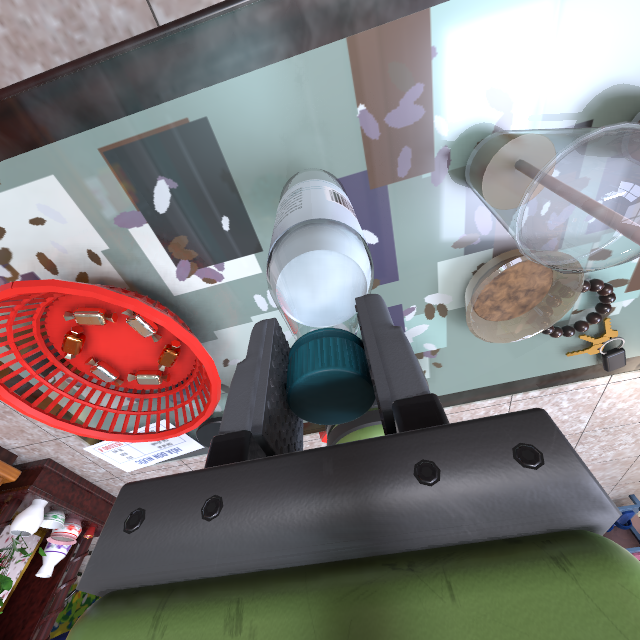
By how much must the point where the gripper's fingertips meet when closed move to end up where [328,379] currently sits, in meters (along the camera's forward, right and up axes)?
(-0.031, 0.000, -0.011)

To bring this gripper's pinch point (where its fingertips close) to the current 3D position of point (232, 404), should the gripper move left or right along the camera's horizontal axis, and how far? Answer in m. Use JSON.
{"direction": "left", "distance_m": 0.029}

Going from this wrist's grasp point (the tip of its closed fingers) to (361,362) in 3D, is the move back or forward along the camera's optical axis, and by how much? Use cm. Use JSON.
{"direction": "back", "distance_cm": 2.5}

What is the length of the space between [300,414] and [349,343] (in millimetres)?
32

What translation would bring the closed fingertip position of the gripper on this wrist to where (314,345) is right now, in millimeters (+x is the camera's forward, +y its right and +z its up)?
(-24, -5, 0)

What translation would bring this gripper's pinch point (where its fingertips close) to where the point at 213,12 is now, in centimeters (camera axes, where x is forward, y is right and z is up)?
(10.2, -8.5, 24.5)

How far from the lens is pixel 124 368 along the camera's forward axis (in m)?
0.450

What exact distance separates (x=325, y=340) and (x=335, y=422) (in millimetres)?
32

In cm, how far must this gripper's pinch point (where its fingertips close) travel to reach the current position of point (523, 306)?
38.4

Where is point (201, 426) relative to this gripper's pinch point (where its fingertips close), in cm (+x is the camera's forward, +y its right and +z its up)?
(40.8, -21.3, -18.0)

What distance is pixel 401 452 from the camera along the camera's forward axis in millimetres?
60

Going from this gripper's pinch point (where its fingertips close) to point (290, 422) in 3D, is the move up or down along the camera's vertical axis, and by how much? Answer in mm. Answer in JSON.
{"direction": "down", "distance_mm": 27}

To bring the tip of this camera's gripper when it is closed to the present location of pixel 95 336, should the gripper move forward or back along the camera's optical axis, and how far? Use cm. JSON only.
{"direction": "forward", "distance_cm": 27.9}

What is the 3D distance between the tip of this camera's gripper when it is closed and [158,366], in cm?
39.1

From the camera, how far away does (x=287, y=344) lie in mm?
126

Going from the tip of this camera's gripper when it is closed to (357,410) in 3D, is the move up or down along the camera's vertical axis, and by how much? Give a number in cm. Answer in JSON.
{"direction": "down", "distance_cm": 2.4}

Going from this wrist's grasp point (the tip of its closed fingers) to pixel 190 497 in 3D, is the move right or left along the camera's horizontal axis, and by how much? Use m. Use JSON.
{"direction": "left", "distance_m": 0.030}

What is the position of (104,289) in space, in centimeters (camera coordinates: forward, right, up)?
(29.8, -21.2, 3.0)

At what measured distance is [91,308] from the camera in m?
0.376

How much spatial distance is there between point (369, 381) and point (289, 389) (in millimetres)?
27
